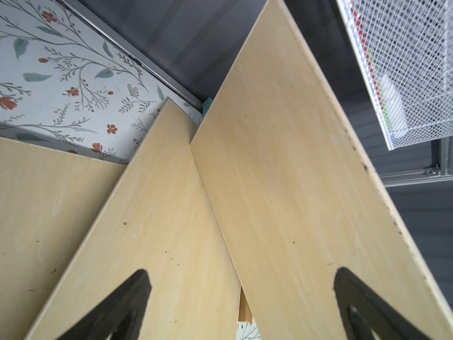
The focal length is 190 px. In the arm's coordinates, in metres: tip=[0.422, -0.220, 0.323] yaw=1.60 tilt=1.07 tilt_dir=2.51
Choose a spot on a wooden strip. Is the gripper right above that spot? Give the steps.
Wooden strip: at (154, 230)
Where the gripper would land: (109, 251)
Gap right in the picture ≈ 0.058 m
Gap up in the picture ≈ 0.023 m
Picture right, in the arm's axes = (cos(yaw), sin(yaw)) = (cos(1.60), sin(1.60)) = (-0.029, 1.000)
Picture up, in the arm's axes = (-sin(yaw), cos(yaw)) = (-1.000, -0.029)
Move = gap right · picture right + gap up · picture up = 0.058 · (-0.029, 1.000) + 0.023 · (-1.000, -0.029) = (-0.025, 0.057) m
Target = tip + move = (0.422, -0.220) + (-0.025, 0.057) = (0.397, -0.163) m
Distance to move = √((-0.025)² + 0.057²) = 0.062 m
Lined up (within 0.02 m)? 0.062 ≥ 0.02, so no
